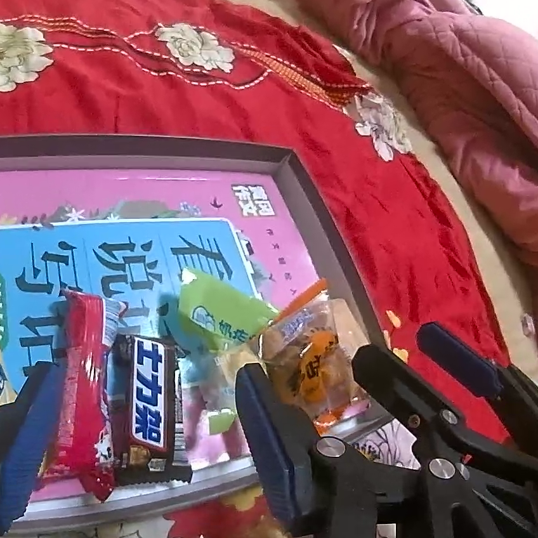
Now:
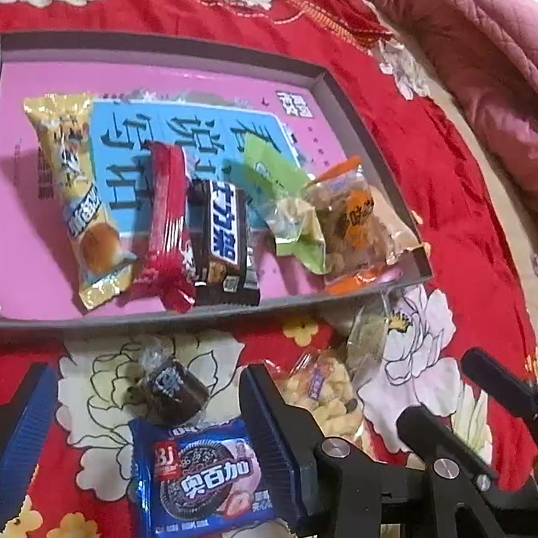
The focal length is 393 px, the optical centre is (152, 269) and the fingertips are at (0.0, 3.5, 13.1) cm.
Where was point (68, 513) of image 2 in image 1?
out of view
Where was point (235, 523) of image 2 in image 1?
out of view
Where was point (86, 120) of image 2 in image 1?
out of view
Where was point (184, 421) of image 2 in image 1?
out of view
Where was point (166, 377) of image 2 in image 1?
out of view
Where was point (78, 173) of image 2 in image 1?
out of view
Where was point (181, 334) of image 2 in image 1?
[100, 524]
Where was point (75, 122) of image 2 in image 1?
out of view
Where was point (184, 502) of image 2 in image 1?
out of view
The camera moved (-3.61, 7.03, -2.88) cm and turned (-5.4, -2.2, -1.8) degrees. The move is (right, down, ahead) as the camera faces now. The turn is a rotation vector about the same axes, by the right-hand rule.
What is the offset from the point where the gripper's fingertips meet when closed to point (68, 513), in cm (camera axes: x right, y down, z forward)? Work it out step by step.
Match in image 1: out of view, so can't triangulate
Estimated depth ≈ 15.3 cm
Right of the camera ≈ -3.8 cm
Down from the camera ≈ 11.3 cm
From the fingertips = (right, down, depth) - fingertips = (-3.8, 11.3, 15.3) - (0.0, 3.5, 13.1) = (-3.8, 7.8, 2.2) cm
Between the fingers? no
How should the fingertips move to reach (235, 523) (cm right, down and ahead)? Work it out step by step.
Match in image 1: out of view, so can't triangulate
Estimated depth ≈ 15.3 cm
Right of the camera ≈ 3.9 cm
Down from the camera ≈ 11.9 cm
From the fingertips = (right, down, depth) - fingertips = (3.9, 11.9, 15.3) - (0.0, 3.5, 13.1) = (3.9, 8.4, 2.2) cm
Between the fingers? no
